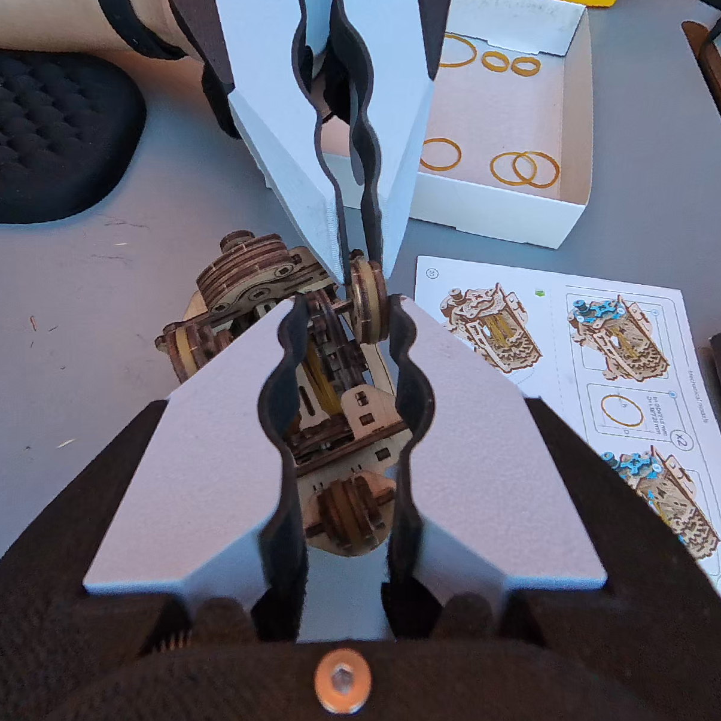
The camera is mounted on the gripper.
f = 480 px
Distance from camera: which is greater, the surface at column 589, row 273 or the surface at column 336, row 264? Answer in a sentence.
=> The surface at column 589, row 273 lies farther out.
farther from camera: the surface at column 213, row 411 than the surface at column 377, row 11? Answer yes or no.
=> No.
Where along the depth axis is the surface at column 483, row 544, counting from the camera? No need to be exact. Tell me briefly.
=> 7 centimeters, roughly.
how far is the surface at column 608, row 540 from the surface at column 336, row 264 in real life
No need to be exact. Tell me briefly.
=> About 10 centimeters, straight-line.
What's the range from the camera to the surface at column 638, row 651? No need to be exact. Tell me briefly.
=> Roughly 6 centimeters.
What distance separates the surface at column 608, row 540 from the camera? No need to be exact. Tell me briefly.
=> Depth: 7 centimeters.
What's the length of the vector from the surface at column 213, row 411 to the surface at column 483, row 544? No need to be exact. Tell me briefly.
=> About 5 centimeters.
